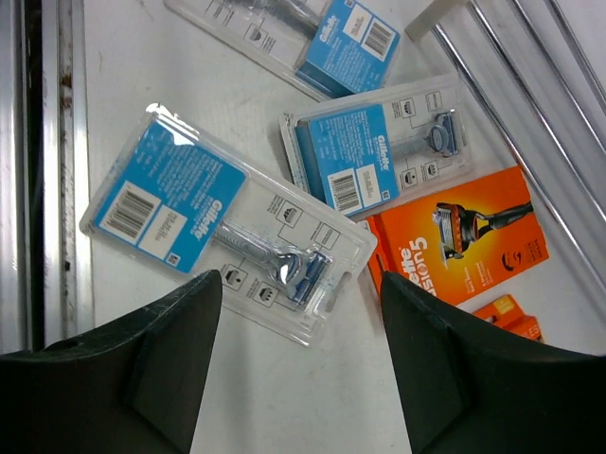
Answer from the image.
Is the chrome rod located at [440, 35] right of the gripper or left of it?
right
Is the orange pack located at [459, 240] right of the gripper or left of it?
right
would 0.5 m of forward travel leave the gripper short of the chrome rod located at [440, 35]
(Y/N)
N
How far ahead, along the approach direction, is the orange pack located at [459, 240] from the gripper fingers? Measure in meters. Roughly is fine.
0.12 m
